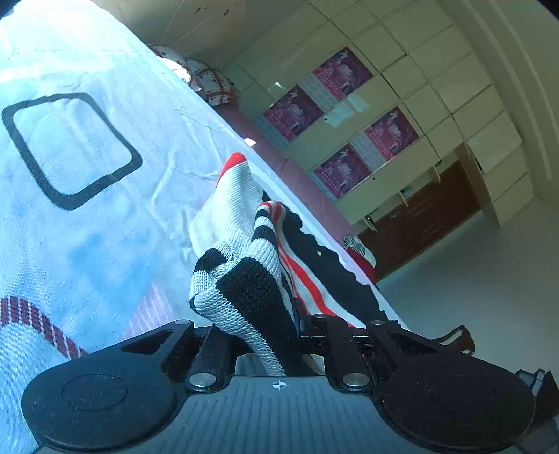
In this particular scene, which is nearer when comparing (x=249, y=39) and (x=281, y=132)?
(x=249, y=39)

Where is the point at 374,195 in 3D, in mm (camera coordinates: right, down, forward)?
(959, -492, 2570)

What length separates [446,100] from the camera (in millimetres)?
1946

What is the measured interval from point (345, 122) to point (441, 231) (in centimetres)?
208.0

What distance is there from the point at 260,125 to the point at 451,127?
1.948 metres

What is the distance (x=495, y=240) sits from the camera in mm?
2493

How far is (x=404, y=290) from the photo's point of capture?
3254 mm

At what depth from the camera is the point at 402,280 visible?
3.431 metres

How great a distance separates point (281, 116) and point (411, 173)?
1.422 meters

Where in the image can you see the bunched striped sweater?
[245, 265]

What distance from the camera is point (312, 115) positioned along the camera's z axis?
2246 millimetres

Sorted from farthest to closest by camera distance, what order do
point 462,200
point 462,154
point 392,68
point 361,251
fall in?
point 462,200, point 462,154, point 392,68, point 361,251

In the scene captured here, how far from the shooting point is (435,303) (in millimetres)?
2688

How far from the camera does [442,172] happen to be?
2.749 meters

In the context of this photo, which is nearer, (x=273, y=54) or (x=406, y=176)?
(x=273, y=54)

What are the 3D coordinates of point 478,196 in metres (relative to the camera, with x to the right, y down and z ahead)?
(2.617, -0.615, 2.735)

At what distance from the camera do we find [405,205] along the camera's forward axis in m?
3.008

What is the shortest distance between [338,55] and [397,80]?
0.602m
